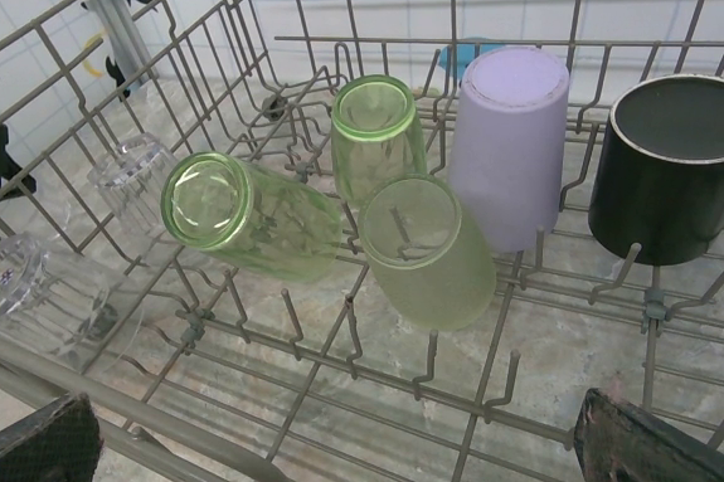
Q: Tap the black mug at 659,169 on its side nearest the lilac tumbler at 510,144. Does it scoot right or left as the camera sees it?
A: Right
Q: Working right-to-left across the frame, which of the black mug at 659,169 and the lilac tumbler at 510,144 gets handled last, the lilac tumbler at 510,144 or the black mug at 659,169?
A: The lilac tumbler
